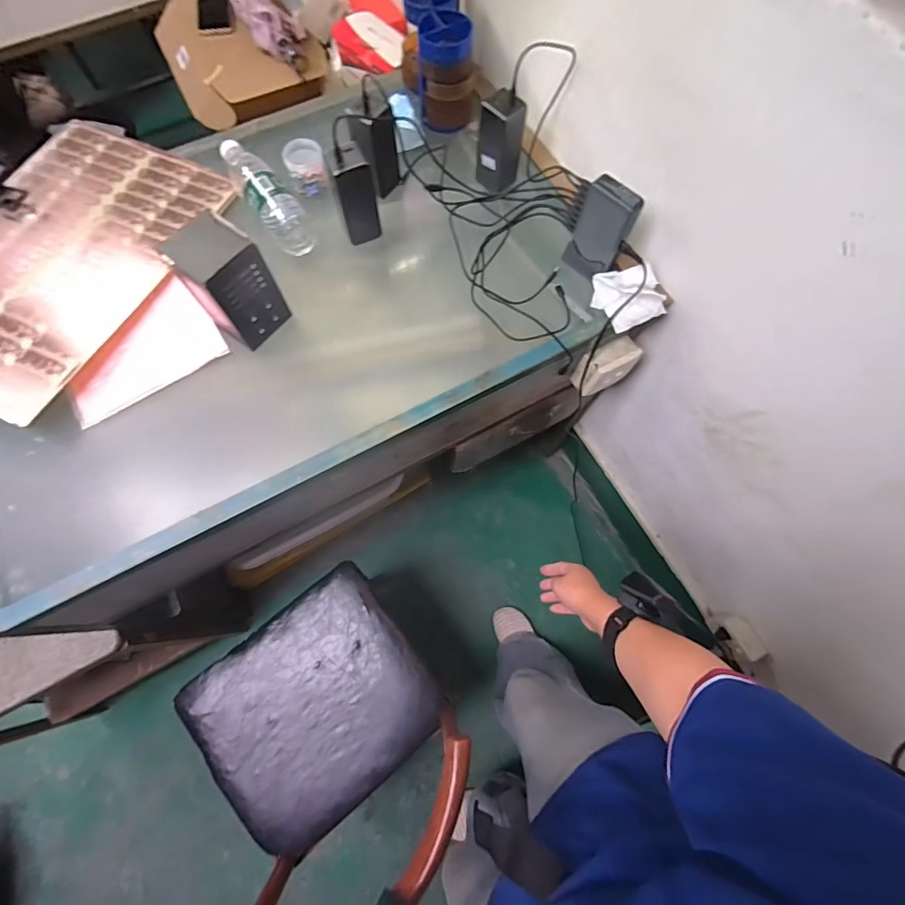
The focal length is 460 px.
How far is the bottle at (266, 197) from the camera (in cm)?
71.7
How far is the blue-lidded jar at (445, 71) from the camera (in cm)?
75.7
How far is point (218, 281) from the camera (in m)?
0.564
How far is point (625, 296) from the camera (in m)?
0.658
